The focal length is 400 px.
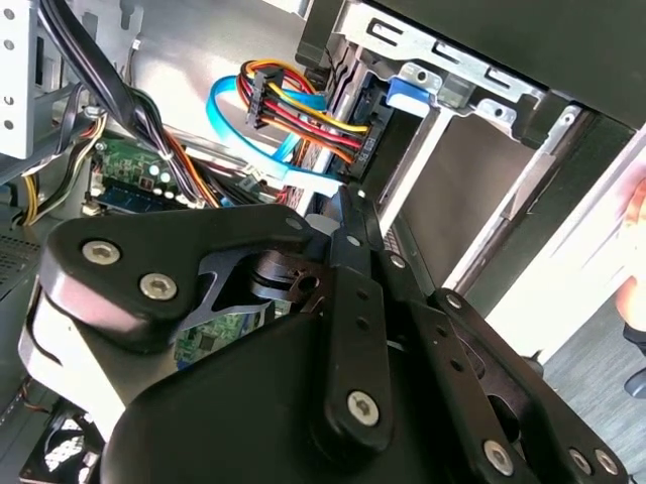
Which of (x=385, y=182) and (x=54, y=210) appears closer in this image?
(x=385, y=182)

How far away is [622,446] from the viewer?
211.6cm

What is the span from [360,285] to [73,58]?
171 mm

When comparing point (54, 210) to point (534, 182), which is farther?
point (54, 210)

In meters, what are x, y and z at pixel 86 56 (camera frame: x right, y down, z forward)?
(-0.104, -0.081, 0.175)

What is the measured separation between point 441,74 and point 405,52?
0.074ft

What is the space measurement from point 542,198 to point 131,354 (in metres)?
0.16

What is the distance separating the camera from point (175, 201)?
12.84 inches

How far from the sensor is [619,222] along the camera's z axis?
1.237 feet

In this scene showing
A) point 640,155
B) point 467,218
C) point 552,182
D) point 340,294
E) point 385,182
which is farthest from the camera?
point 640,155

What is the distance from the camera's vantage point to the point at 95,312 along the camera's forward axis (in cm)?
6.9

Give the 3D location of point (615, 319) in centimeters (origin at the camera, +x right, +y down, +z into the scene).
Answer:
(121.0, 32.8, 162.9)

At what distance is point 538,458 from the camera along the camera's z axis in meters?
0.08

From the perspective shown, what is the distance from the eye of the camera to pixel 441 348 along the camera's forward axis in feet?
0.28

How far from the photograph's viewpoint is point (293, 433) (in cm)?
6.3

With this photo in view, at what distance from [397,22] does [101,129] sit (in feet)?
0.80

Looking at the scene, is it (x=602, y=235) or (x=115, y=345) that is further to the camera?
(x=602, y=235)

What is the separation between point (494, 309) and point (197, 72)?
26.1 cm

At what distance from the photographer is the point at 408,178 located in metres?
0.18

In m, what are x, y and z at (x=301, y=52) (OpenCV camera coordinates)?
(-0.007, -0.064, 0.136)

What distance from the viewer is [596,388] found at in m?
1.85

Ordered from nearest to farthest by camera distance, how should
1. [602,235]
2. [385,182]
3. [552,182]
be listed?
[552,182]
[385,182]
[602,235]
